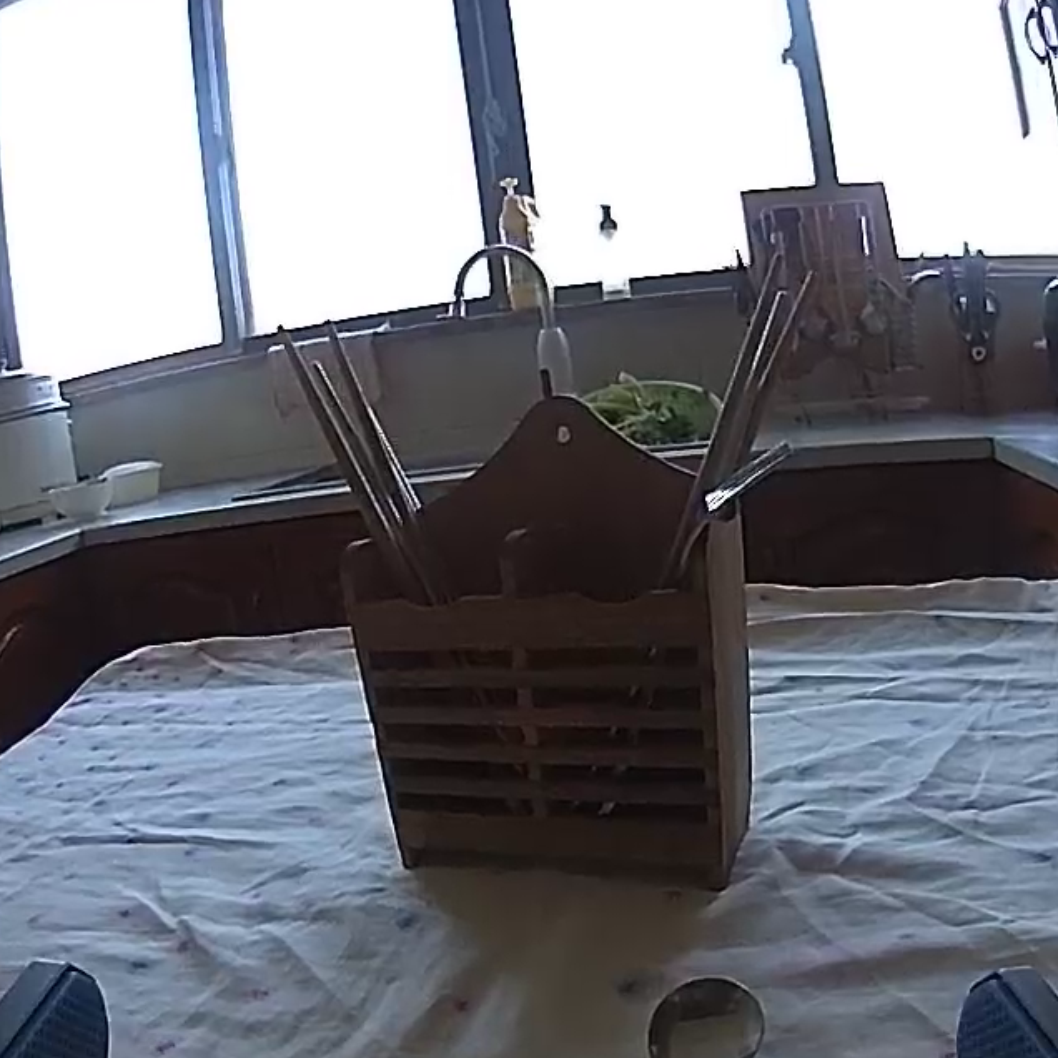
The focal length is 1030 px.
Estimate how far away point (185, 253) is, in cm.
215.7
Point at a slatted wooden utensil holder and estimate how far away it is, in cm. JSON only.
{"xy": [564, 712], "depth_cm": 38.5}
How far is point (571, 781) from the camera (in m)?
0.394
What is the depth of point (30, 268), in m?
2.231
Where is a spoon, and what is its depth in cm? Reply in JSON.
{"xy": [702, 1043], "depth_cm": 27.8}
